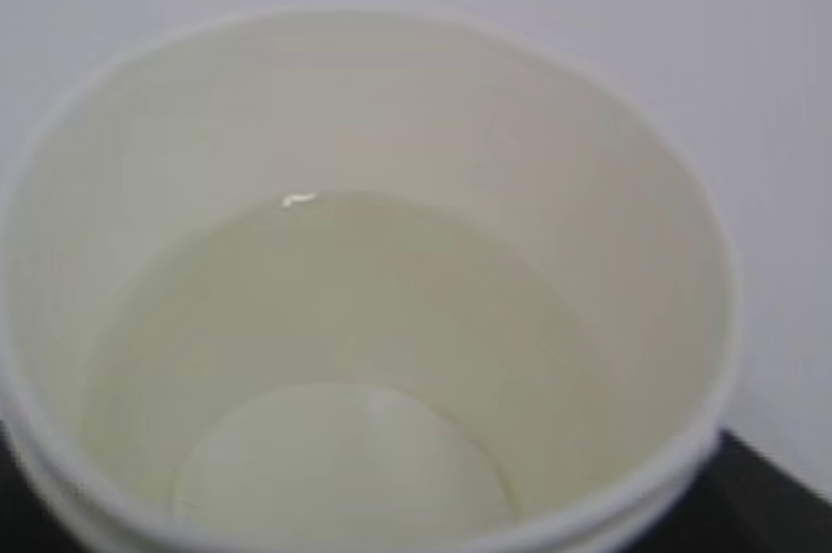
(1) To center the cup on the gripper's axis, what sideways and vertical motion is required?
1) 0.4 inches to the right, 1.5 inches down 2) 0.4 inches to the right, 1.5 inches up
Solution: 2
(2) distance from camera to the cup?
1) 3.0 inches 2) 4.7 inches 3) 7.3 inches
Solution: 2
